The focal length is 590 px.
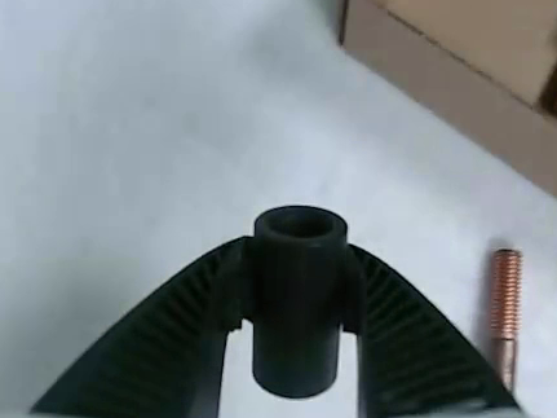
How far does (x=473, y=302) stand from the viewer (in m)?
0.209

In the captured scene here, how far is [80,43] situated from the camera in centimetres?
22.7

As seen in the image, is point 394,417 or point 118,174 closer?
point 394,417

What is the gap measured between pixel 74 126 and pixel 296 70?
0.287ft

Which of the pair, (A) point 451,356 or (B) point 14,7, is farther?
(B) point 14,7

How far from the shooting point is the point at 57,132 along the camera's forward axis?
0.226m

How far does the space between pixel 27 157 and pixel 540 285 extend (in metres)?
0.195

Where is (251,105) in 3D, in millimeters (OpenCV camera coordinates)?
(-10, -39, 220)

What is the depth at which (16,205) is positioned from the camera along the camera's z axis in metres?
0.226

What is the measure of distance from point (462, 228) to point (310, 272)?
0.357 ft

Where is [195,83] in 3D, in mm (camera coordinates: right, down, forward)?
(-32, -48, 223)

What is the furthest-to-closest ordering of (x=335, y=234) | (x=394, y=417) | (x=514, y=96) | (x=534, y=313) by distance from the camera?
(x=534, y=313) → (x=514, y=96) → (x=335, y=234) → (x=394, y=417)

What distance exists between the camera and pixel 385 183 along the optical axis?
215 millimetres

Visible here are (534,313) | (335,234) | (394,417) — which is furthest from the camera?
(534,313)

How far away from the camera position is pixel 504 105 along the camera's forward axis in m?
0.175

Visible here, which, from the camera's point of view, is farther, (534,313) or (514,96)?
(534,313)

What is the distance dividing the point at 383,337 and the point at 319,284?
24mm

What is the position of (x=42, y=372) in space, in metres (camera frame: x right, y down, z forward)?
(-0.085, 0.059, 0.222)

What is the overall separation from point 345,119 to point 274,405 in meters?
0.106

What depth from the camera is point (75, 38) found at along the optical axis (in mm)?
228

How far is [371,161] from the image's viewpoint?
8.49 inches

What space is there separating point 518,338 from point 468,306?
0.020 meters

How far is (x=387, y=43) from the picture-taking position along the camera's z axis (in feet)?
0.615
